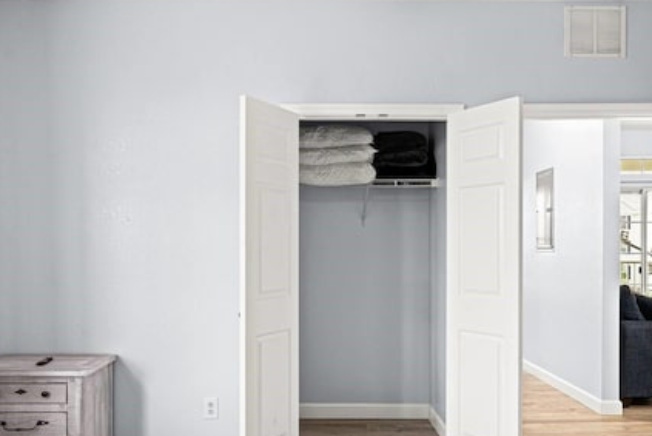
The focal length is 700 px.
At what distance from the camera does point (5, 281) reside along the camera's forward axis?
13.2 feet

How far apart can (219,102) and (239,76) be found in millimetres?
188

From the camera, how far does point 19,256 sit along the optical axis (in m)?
4.02

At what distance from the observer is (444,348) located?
183 inches

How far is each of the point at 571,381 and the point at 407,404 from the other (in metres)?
1.67

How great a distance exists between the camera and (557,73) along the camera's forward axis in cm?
397

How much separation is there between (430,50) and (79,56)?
6.52 feet

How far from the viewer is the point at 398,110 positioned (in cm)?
397

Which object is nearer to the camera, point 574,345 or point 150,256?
point 150,256

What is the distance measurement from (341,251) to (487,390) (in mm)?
1874

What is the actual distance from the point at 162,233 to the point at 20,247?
792 mm

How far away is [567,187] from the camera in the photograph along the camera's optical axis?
6149mm

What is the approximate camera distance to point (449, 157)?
401 centimetres

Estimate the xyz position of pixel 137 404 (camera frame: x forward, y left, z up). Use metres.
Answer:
(3.98, 1.06, -1.06)

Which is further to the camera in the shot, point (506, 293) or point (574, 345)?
point (574, 345)

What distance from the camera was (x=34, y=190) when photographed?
4.03m

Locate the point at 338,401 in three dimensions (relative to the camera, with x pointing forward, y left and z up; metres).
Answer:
(5.25, -0.09, -1.39)

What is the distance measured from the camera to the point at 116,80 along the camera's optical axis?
4038mm

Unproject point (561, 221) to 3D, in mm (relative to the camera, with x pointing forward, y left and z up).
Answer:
(6236, -2146, -27)

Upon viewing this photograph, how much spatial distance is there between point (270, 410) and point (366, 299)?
1.71m
